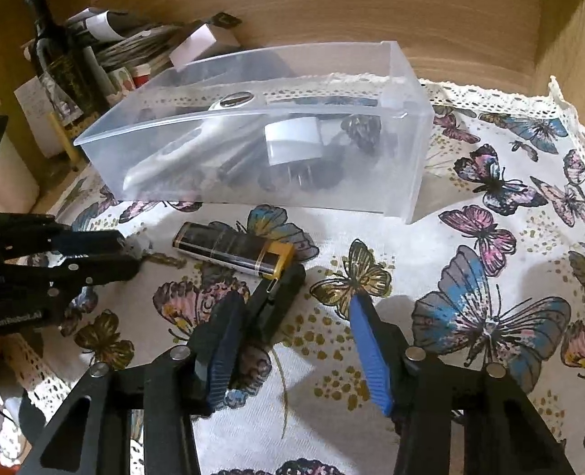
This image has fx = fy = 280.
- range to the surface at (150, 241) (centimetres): 19
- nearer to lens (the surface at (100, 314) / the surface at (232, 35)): surface at (100, 314)
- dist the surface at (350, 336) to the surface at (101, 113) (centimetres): 39
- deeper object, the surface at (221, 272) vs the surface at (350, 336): surface at (221, 272)
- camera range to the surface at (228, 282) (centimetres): 16
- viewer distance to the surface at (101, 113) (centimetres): 29
